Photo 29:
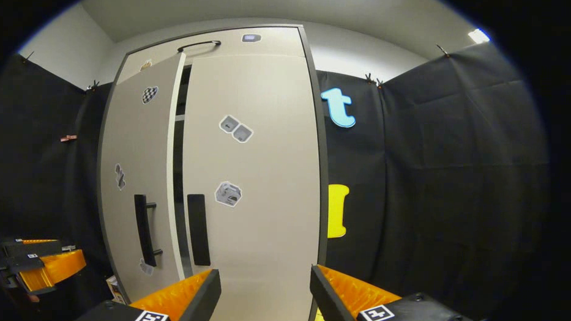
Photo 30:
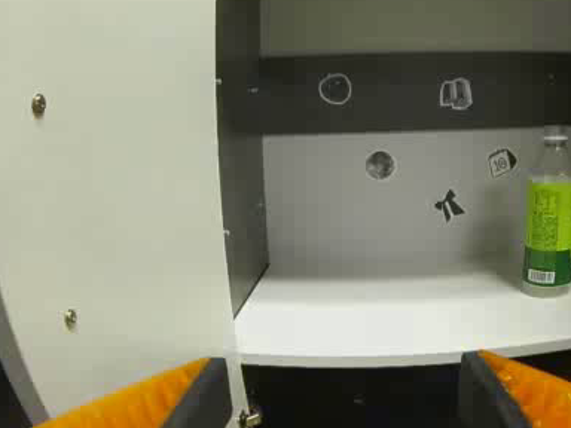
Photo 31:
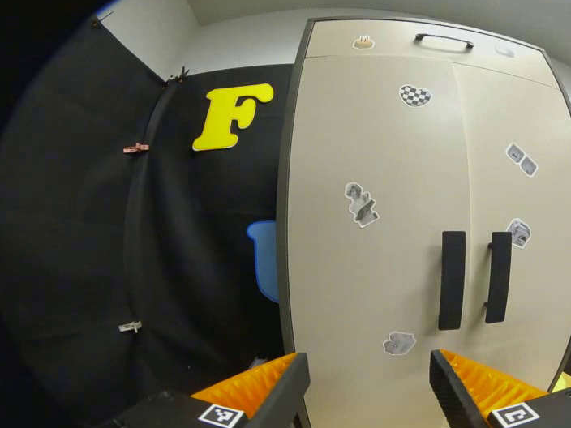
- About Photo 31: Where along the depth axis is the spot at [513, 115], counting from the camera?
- Estimated at 29.2 centimetres.
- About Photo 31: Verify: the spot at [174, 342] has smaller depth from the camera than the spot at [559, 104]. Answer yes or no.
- No.
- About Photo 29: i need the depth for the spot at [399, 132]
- 107.7 centimetres, roughly.
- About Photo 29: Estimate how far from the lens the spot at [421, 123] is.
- About 89.0 centimetres.
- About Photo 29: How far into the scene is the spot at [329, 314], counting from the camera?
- 7.8 centimetres.
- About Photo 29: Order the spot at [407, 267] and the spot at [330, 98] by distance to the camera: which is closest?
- That's the spot at [407, 267].
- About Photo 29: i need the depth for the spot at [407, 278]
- Somewhere near 75.7 centimetres.
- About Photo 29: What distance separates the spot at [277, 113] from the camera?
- 37.6 centimetres from the camera.
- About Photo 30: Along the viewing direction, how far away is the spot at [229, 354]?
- The spot at [229, 354] sits about 40.5 centimetres away.
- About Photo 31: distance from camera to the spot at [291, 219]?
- Roughly 39.1 centimetres.
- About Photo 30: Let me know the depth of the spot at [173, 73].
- 29.1 centimetres or so.
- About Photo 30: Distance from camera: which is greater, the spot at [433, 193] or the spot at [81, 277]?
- The spot at [433, 193] is farther.
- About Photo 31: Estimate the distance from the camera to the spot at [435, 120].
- 33.7 centimetres, roughly.
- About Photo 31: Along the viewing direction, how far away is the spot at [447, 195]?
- Around 31.6 centimetres.
